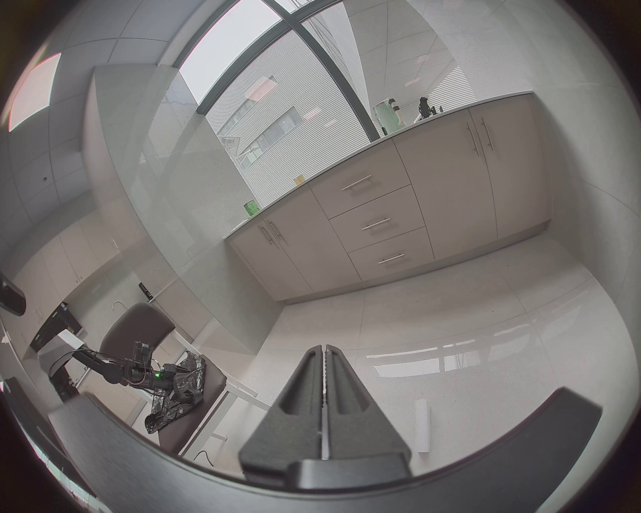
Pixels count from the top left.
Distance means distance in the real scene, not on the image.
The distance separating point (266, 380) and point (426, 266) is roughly 1.174 m.
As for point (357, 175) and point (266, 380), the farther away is point (266, 380).
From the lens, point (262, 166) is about 1.417 m away.
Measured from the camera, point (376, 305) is 0.987 m away.
